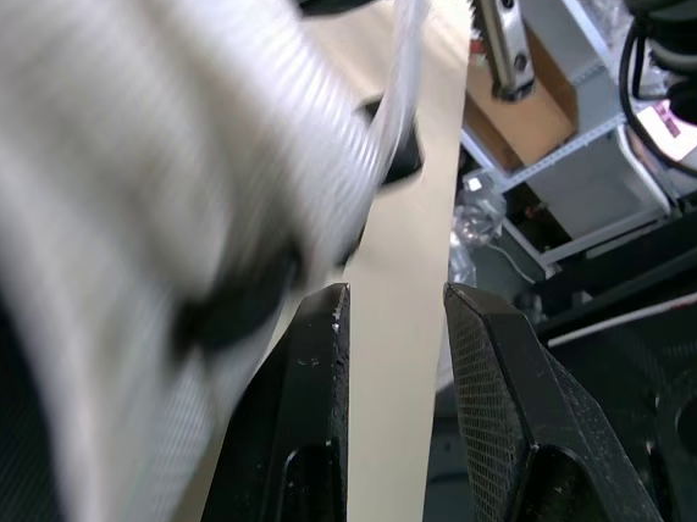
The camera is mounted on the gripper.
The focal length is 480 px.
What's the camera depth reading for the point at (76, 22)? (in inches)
2.8
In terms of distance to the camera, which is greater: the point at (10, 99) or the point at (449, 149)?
point at (449, 149)
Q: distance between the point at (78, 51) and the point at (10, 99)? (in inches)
0.5
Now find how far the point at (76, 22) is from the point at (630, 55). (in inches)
11.4
